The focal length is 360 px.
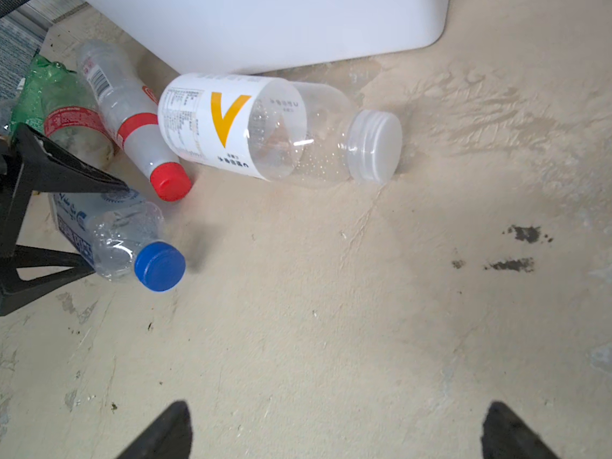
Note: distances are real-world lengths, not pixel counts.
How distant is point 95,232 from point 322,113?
0.207 meters

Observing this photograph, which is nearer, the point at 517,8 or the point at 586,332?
the point at 586,332

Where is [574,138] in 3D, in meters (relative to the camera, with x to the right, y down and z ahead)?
(0.149, -0.047, 0.189)

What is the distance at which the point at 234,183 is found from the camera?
32.2 cm

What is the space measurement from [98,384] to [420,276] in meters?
0.294

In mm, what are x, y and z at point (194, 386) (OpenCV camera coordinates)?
(-81, 108, 278)

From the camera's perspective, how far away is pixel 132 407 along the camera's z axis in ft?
1.000

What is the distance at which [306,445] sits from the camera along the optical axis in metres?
0.219

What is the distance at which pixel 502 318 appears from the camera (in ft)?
0.600

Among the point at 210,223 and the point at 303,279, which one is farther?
the point at 210,223

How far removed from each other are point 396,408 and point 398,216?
106mm

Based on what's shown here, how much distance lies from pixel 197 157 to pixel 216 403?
0.170 m

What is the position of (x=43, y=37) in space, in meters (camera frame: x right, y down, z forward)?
(-0.492, -0.338, 0.729)

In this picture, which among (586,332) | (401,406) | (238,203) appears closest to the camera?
(586,332)

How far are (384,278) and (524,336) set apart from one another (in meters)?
0.081

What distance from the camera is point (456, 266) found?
0.203m

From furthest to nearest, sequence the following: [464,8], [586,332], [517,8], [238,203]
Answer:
[238,203]
[464,8]
[517,8]
[586,332]

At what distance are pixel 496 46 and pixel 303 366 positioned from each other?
23.2 cm

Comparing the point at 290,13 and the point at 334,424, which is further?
the point at 290,13

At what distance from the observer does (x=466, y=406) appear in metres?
0.181

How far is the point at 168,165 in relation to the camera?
1.118 ft

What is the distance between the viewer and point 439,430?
0.184 m

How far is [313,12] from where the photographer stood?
250 mm
